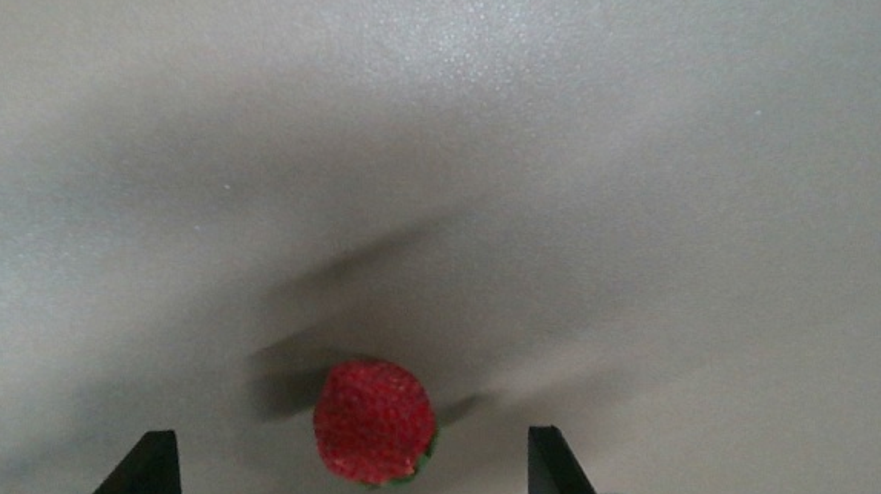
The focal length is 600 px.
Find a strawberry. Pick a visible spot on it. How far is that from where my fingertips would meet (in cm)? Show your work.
Where the fingertips would meet: pixel (354, 439), depth ≈ 16.4 cm
Strawberry: pixel (375, 416), depth ≈ 15.4 cm
Ahead = object depth - fingertip depth = 15.4 - 16.4 = -1.0 cm
Right of the fingertips ≈ 0.6 cm
Down from the fingertips ≈ -1.0 cm
Total distance = sqrt(ahead^2 + right^2 + down^2) = sqrt((-1.0)^2 + 0.6^2 + (-1.0)^2) = 1.5 cm
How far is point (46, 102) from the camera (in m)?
0.148
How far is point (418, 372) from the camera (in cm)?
16.8
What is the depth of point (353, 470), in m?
0.156
